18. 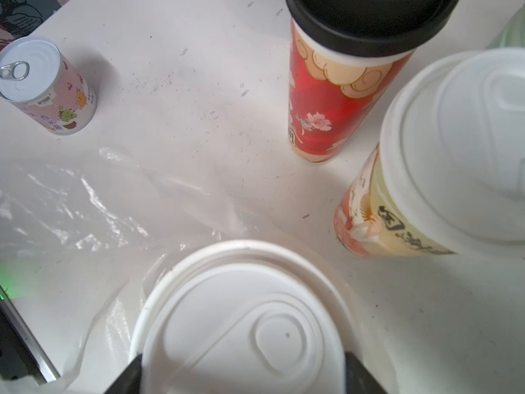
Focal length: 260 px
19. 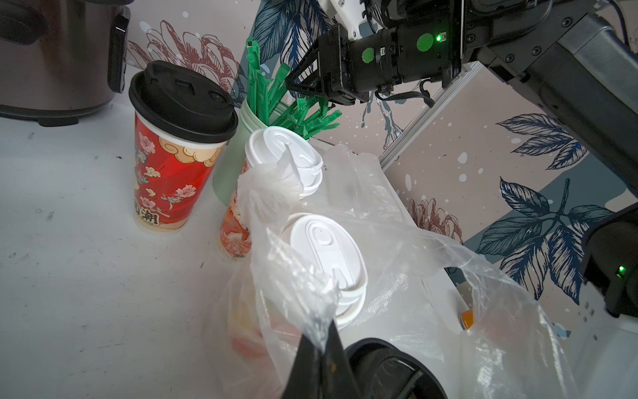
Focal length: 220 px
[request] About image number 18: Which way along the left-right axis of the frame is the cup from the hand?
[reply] Right.
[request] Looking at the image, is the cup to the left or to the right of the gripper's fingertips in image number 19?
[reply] Left.
